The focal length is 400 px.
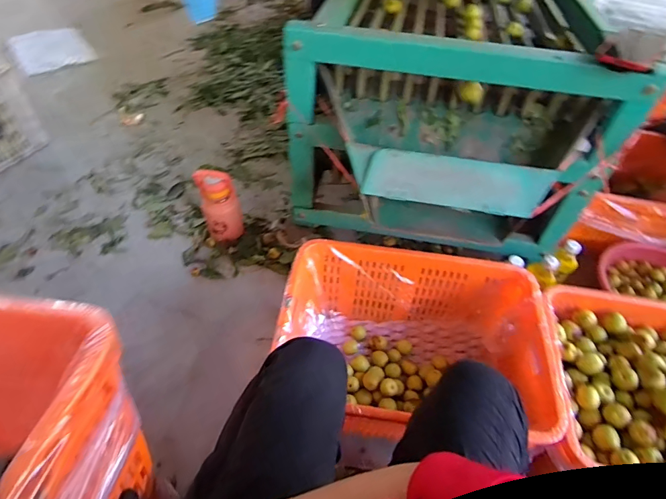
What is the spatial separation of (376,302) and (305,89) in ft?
1.780

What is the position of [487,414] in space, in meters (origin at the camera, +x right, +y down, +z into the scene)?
(0.203, 0.218, 0.533)

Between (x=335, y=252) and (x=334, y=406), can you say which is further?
(x=335, y=252)

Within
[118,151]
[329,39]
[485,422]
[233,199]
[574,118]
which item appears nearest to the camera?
[485,422]

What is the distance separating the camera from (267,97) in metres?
1.710

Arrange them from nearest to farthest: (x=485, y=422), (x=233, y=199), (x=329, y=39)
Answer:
(x=485, y=422), (x=329, y=39), (x=233, y=199)

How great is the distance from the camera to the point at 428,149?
87.3cm

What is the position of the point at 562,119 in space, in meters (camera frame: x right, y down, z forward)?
(0.514, -0.292, 0.903)

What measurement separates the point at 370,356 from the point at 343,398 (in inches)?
16.93

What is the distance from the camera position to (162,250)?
120.7cm

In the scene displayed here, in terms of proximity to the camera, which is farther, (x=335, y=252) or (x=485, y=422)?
(x=335, y=252)

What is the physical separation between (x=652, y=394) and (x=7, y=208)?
1.743 metres

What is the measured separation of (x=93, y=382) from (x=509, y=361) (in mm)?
747

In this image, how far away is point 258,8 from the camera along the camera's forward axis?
7.748ft

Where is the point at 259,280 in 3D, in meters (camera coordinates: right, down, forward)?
(-0.209, 0.089, 1.148)

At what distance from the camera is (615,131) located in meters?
0.788

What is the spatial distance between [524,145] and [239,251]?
795 millimetres

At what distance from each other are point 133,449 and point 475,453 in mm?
411

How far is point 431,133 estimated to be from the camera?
87.9 centimetres

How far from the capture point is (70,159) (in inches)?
55.04

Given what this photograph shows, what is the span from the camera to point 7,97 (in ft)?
4.313

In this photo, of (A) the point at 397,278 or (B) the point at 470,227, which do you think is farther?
(A) the point at 397,278

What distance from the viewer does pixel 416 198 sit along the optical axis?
2.575 ft
